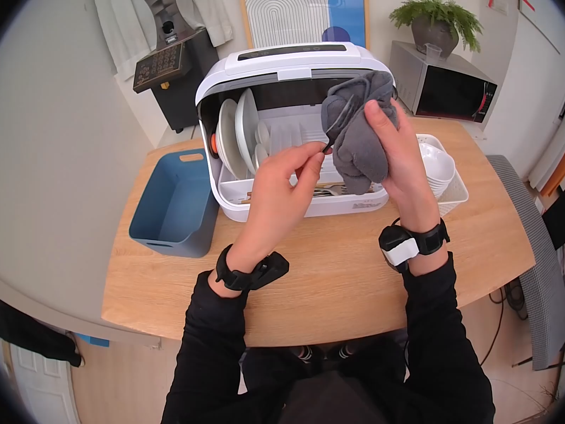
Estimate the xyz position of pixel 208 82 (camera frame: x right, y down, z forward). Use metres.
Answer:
(-0.129, -0.219, 0.308)

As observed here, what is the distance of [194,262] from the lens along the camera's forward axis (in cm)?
42.9

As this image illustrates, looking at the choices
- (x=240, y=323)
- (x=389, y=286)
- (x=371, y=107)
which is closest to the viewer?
(x=371, y=107)

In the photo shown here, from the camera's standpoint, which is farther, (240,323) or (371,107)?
(240,323)

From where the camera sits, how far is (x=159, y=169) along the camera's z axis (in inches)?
18.71

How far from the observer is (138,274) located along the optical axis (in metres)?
0.43

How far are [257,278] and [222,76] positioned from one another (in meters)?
0.32

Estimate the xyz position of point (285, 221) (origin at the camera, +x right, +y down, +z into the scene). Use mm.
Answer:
(3, 10, 224)

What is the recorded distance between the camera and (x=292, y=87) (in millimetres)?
551

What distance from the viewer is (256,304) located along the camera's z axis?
372 millimetres

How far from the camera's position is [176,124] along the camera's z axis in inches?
34.14

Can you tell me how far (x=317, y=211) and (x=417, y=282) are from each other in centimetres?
23.1

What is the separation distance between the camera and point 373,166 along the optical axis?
0.637ft

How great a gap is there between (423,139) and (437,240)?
12.91 inches

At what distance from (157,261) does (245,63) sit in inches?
17.83

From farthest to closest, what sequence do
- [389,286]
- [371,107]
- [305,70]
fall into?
1. [389,286]
2. [305,70]
3. [371,107]

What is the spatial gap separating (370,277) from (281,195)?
0.26 meters

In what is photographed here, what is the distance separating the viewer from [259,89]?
0.54m

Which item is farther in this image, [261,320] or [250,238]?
[261,320]

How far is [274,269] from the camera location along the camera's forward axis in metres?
0.28

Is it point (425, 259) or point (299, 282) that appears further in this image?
point (299, 282)

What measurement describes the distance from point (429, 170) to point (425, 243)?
221 mm

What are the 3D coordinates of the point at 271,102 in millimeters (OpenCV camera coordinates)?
(-33, -307, 559)
